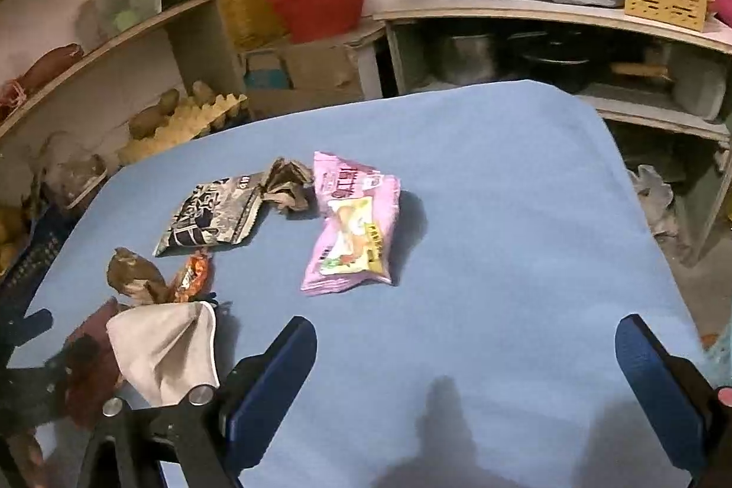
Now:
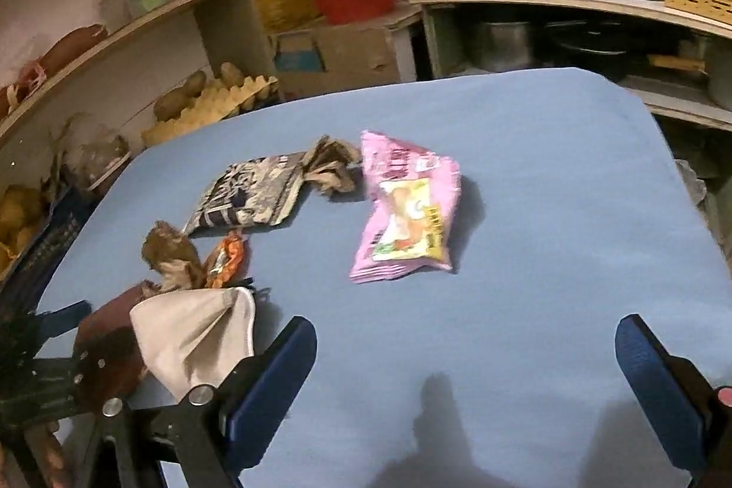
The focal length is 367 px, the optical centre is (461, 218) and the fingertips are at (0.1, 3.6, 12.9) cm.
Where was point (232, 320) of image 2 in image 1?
[196, 332]
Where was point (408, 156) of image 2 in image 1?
[355, 175]
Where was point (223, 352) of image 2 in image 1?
[189, 361]
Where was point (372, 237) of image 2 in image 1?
[321, 253]
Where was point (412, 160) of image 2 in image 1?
[359, 178]
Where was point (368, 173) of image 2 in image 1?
[318, 192]
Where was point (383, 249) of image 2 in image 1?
[330, 264]
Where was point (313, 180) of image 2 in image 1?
[271, 200]
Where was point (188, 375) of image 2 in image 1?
[158, 383]
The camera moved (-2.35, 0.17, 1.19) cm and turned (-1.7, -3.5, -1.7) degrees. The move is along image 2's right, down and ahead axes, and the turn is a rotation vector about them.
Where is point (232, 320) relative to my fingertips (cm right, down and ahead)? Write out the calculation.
Same point in image 1: (196, 332)
Lens distortion: too large to triangulate
Depth by eye ~ 17.2 cm
Right of the camera ~ -13.0 cm
Down from the camera ~ 5.8 cm
From the fingertips = (right, down, depth) - fingertips = (-13.0, 5.8, 17.2) - (0.1, 3.6, 12.9) = (-13.1, 2.2, 4.3) cm
Would closing now pinch that exact spot? no
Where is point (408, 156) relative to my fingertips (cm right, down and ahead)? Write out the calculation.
Same point in image 1: (355, 175)
Lens distortion: too large to triangulate
Depth by eye ~ 25.5 cm
Right of the camera = (x - centre x) * depth / focal length = (408 - 461) * 25.5 / 367 = -3.7 cm
Down from the camera = (y - centre y) * depth / focal length = (156 - 218) * 25.5 / 367 = -4.3 cm
From the fingertips = (right, down, depth) - fingertips = (-3.7, -4.3, 25.5) - (0.1, 3.6, 12.9) = (-3.8, -7.9, 12.6) cm
Would closing now pinch that exact spot? no
